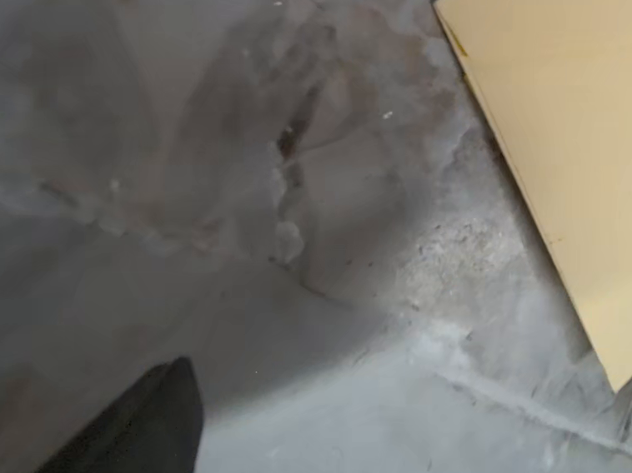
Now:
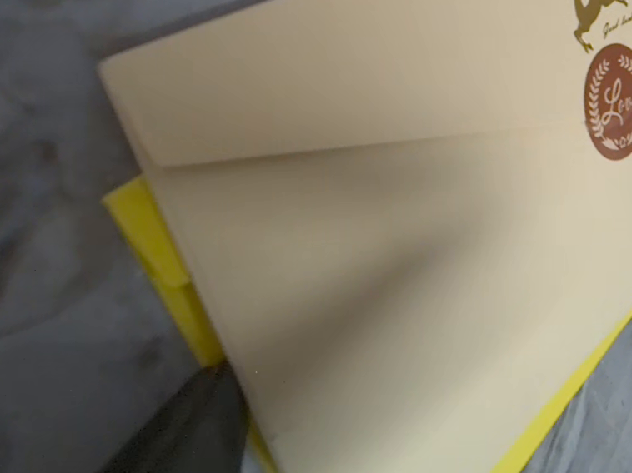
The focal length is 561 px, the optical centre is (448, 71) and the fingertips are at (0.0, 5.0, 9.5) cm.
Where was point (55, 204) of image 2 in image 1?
[336, 67]
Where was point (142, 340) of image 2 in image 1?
[387, 164]
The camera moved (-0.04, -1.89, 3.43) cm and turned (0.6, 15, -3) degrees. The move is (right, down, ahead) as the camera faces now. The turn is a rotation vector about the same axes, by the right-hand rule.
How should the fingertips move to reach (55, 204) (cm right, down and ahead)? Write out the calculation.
Match in image 1: (336, 67)
Lens distortion: small
Without the rotation = (336, 67) rotated by (-0.6, -15, 3) degrees = (171, 62)
Shift in y = 62 − 204 = -142 px
Pixels from centre = 62 − 71 = -9 px
Depth = (focal length × move down − pixels from centre × move ahead) ÷ shift = (561 × (-1.89) − (-9) × 3.43) ÷ (-142) = (-1060.29 − (-30.87)) ÷ (-142) = -1029.42 ÷ (-142) = 7.2 cm
Right of the camera = (x − centre x) × depth ÷ focal length = (55 − 448) × 7.2 ÷ 561 = -5.0 cm
Down from the camera = (y − centre y) × depth ÷ focal length = (204 − 71) × 7.2 ÷ 561 = 1.7 cm
From the fingertips = (right, down, depth) − fingertips = (-5.0, 1.7, 7.2) − (0.0, 5.0, 9.5) = (-5.0, -3.3, -2.3) cm
Between the fingers? no
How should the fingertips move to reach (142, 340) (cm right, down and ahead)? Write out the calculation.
Match in image 1: (387, 164)
Lens distortion: small
Without the rotation = (387, 164) rotated by (-0.6, -15, 3) degrees = (225, 169)
Shift in y = 169 − 340 = -171 px
Pixels from centre = 169 − 71 = 98 px
Depth = (focal length × move down − pixels from centre × move ahead) ÷ shift = (561 × (-1.89) − 98 × 3.43) ÷ (-171) = (-1060.29 − 336.14) ÷ (-171) = -1396.43 ÷ (-171) = 8.2 cm
Right of the camera ≈ -4.5 cm
Down from the camera ≈ 3.7 cm
From the fingertips = (right, down, depth) − fingertips = (-4.5, 3.7, 8.2) − (0.0, 5.0, 9.5) = (-4.5, -1.3, -1.3) cm
Between the fingers? no
